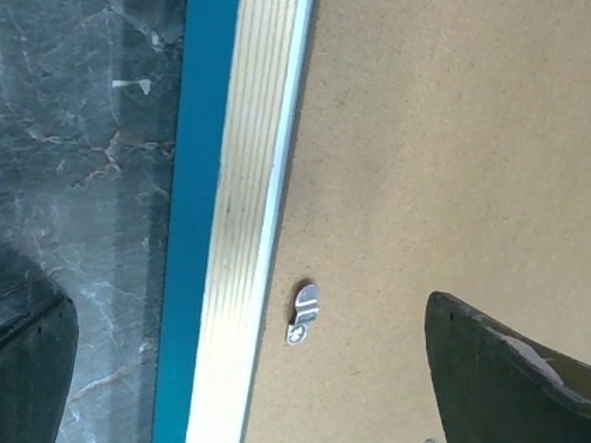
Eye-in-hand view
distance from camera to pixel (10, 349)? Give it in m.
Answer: About 0.105 m.
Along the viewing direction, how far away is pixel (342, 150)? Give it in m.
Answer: About 0.166 m from the camera.
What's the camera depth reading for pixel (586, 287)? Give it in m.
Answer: Estimated at 0.304 m.
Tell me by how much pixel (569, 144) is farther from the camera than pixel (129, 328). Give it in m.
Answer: 0.068 m farther.
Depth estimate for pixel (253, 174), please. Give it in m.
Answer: That's 0.152 m.
